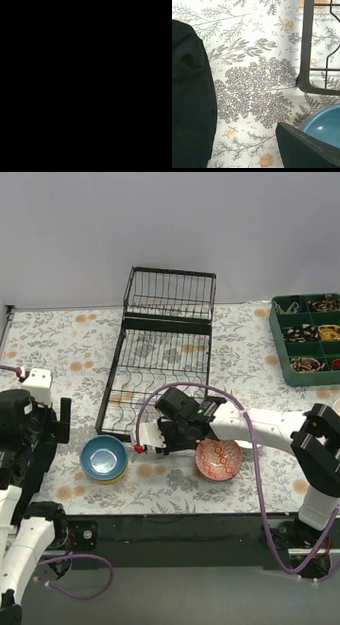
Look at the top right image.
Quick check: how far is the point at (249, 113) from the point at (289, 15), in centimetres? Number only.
15.8
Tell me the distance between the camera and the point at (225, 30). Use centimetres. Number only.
34.4
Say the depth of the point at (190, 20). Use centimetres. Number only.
34.4
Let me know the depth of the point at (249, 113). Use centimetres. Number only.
33.0
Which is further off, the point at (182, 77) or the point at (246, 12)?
point at (246, 12)
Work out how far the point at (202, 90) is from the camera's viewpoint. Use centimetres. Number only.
31.4
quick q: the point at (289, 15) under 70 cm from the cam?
yes
